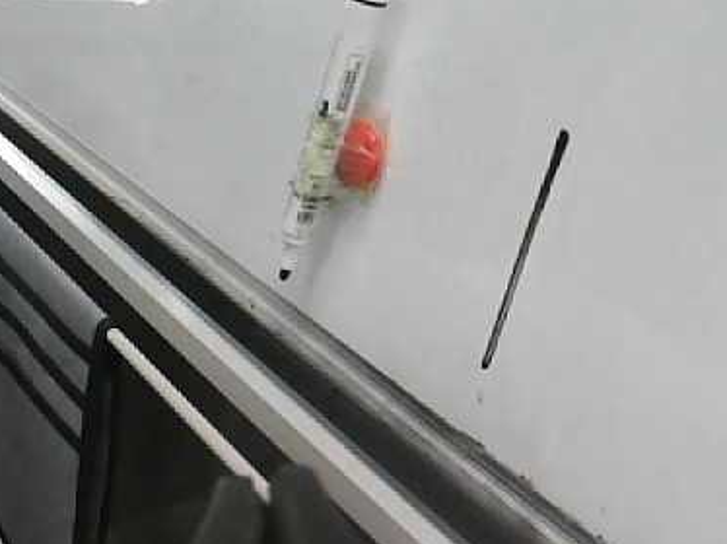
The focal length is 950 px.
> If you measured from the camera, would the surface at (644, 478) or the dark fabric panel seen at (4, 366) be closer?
That's the surface at (644, 478).
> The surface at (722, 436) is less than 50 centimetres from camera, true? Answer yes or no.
Yes.
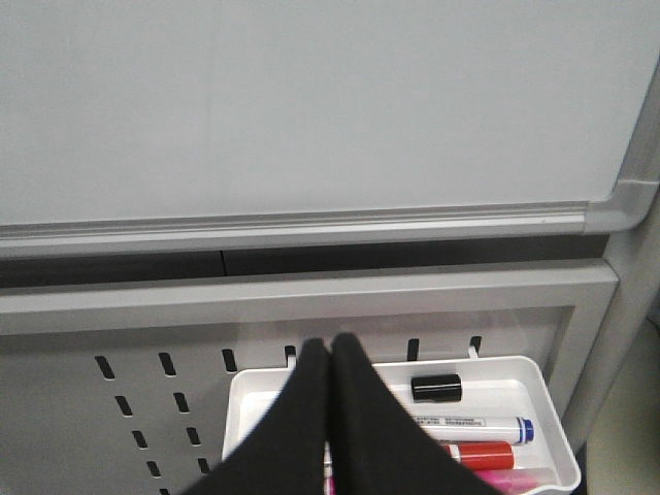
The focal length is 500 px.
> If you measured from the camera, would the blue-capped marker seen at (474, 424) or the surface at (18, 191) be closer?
That's the surface at (18, 191).
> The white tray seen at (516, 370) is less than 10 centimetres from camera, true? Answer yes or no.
No.
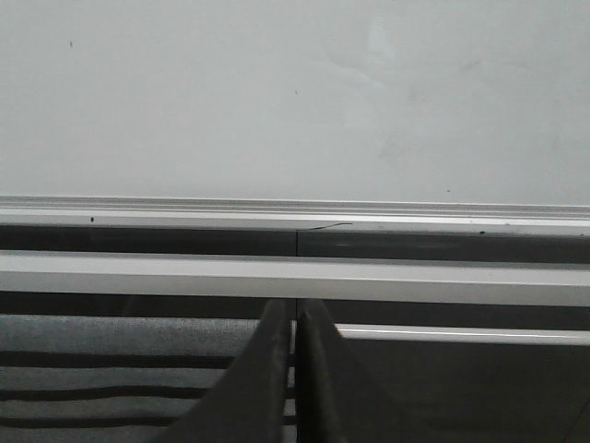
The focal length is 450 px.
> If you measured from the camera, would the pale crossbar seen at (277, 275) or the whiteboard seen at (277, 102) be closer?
That's the whiteboard.
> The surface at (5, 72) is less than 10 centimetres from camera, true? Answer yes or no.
No.
